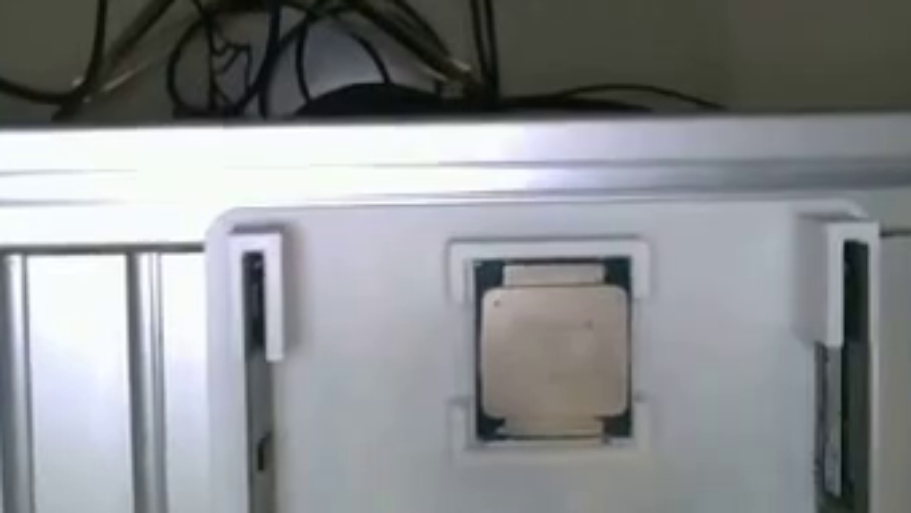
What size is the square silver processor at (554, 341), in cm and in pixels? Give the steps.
Physical size ≈ 4.9 cm
Edges: (554, 264), (554, 436)
Size in the image = 436 − 264 = 172 px
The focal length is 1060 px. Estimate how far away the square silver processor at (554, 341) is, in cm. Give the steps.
Distance = focal length × physical size ÷ size in the image = 1060 × 4.9 ÷ 172 = 30.2 cm
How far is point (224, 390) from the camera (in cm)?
31.3
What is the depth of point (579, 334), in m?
0.299
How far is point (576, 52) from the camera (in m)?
1.160
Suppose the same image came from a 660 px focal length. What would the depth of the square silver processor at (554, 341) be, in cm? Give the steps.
Distance = focal length × physical size ÷ size in the image = 660 × 4.9 ÷ 172 = 18.8 cm
